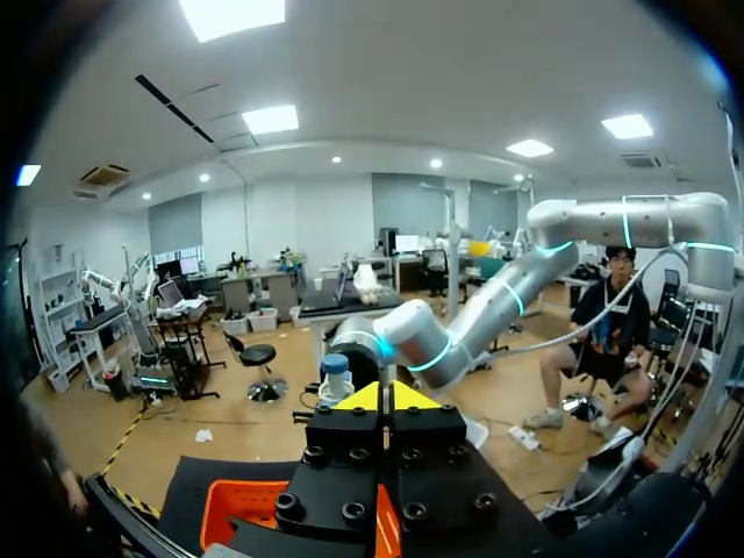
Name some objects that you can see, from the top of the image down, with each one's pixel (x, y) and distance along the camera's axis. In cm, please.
computer monitor: [403, 243]; 509.2 cm
computer monitor: [190, 265]; 397.4 cm
black office chair: [435, 267]; 420.8 cm
computer monitor: [344, 271]; 176.8 cm
laptop: [324, 300]; 168.8 cm
white plastic bin: [265, 319]; 304.7 cm
white plastic bin: [231, 327]; 287.4 cm
black office chair: [265, 390]; 180.2 cm
white power strip: [527, 440]; 111.2 cm

